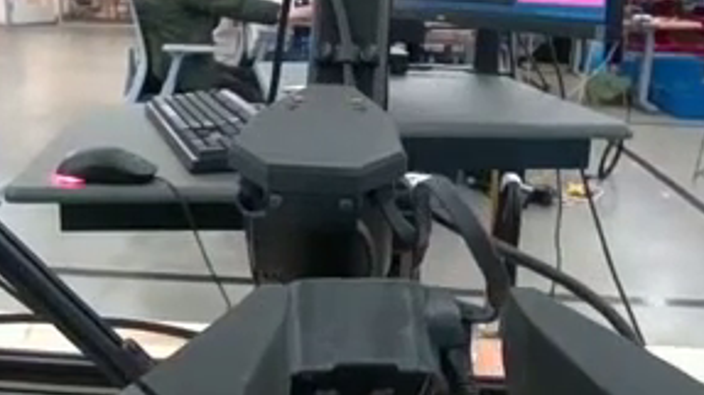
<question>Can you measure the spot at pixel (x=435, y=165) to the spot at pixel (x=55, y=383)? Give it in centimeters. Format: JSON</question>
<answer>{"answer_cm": 55.4}</answer>
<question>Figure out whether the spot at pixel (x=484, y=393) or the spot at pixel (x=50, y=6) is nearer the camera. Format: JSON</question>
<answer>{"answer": "spot at pixel (x=484, y=393)"}</answer>
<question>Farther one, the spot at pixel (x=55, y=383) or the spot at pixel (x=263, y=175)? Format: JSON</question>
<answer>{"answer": "spot at pixel (x=55, y=383)"}</answer>
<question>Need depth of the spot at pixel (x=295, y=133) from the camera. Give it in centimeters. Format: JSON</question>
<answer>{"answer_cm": 29.7}</answer>
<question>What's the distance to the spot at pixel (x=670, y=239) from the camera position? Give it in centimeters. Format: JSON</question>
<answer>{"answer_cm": 363.9}</answer>
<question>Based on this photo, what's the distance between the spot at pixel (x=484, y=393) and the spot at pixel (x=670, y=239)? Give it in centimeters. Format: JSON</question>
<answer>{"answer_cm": 329.6}</answer>
